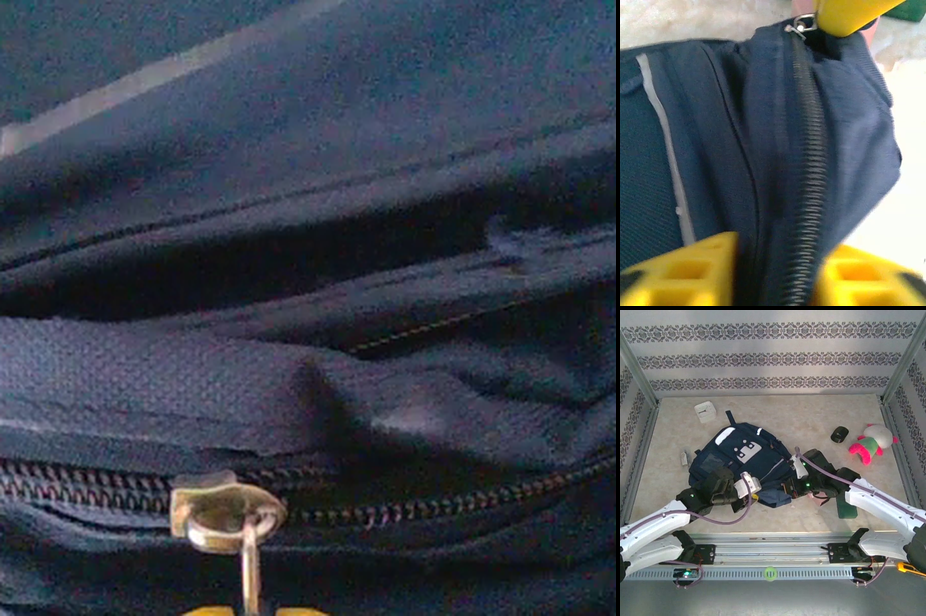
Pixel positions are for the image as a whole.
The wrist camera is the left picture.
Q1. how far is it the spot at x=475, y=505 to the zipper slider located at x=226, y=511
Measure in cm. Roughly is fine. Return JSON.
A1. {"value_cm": 4}

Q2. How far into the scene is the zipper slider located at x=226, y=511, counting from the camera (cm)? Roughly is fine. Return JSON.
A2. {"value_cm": 9}

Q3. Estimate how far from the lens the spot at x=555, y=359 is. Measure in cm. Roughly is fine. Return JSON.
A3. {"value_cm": 12}

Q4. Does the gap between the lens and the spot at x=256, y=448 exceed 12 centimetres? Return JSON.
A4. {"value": false}

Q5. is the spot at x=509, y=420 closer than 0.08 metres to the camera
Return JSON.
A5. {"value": false}

